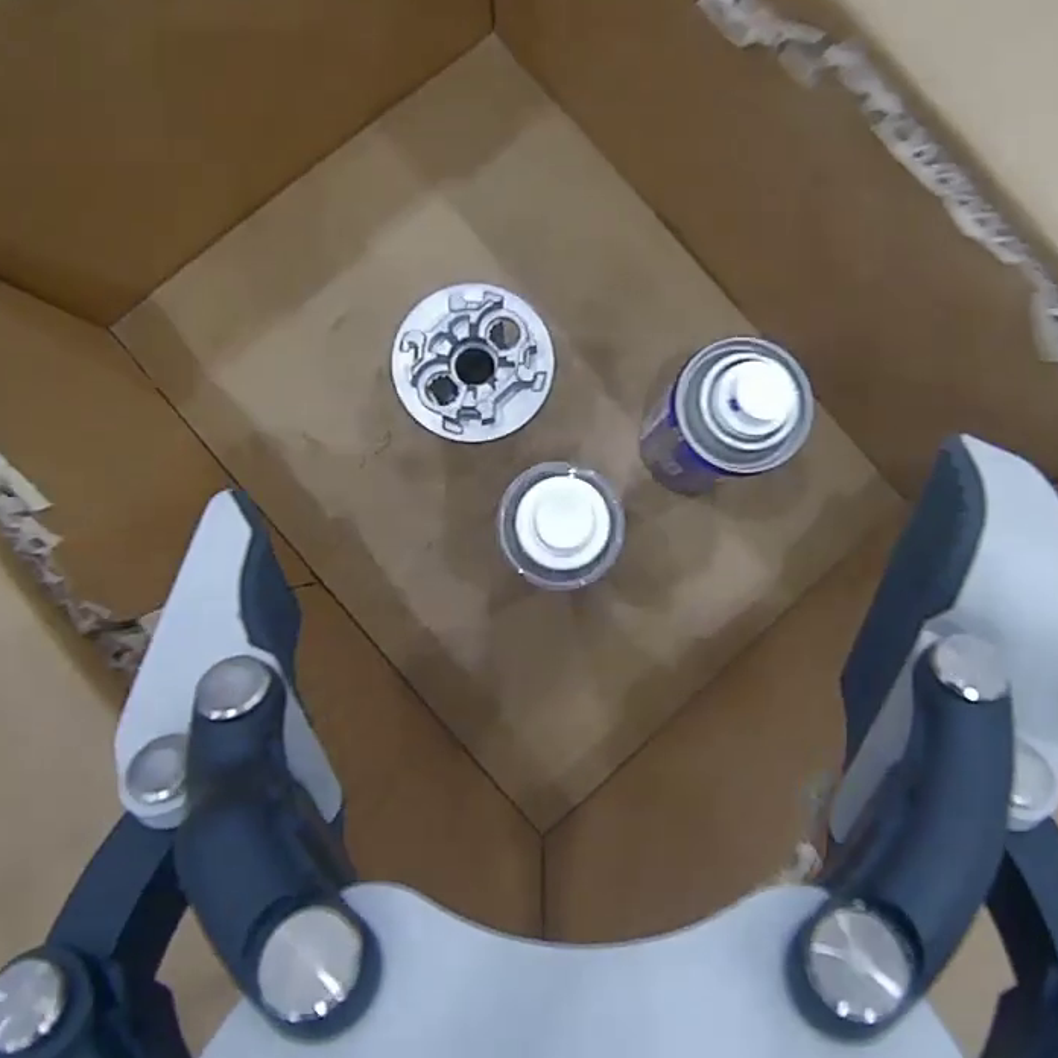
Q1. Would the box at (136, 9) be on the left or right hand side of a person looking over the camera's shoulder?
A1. Left.

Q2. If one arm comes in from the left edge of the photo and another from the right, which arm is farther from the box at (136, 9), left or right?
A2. Right.

